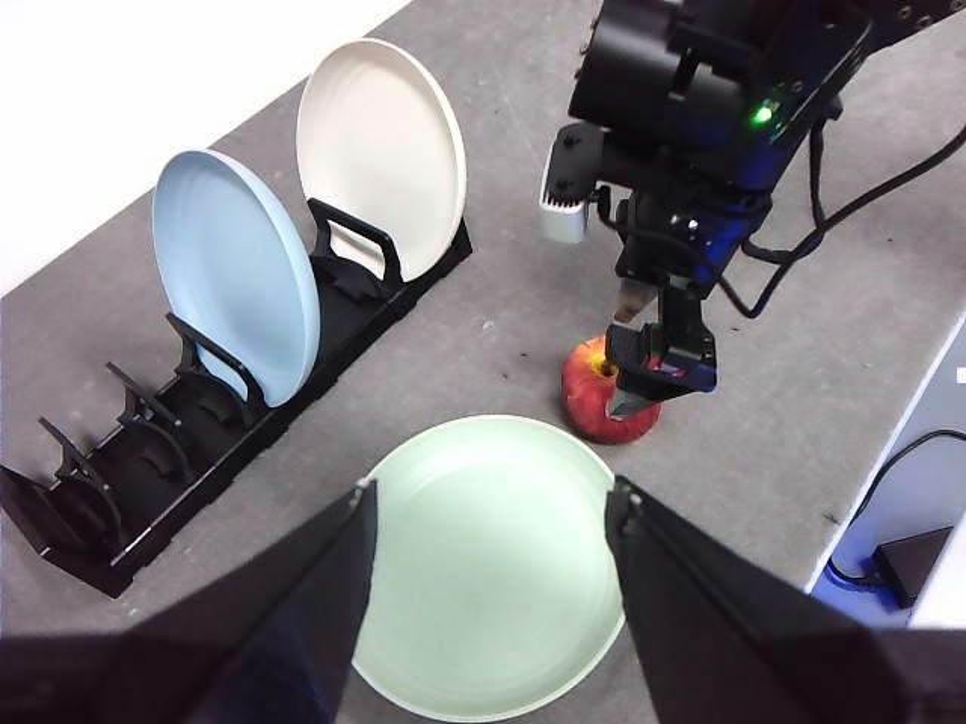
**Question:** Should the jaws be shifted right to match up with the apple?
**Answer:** Yes

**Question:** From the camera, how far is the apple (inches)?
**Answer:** 18.2

